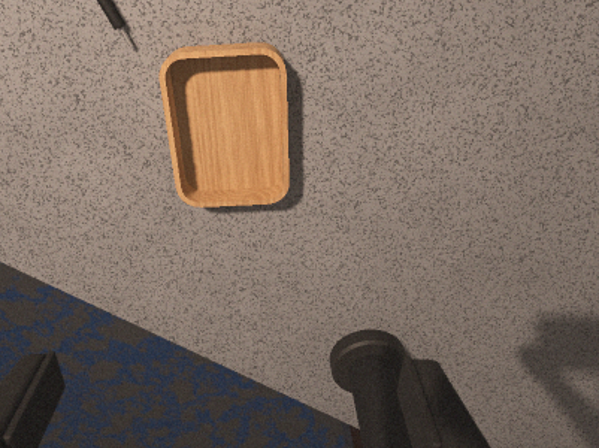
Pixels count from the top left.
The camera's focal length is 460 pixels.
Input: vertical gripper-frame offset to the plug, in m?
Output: up by 0.059
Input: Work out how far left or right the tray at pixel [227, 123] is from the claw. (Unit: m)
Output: left by 0.024
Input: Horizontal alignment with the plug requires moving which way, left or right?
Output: left
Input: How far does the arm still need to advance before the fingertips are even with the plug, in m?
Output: 0.302
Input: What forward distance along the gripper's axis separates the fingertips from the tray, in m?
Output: 0.308
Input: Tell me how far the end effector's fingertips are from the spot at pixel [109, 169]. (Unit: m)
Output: 0.349
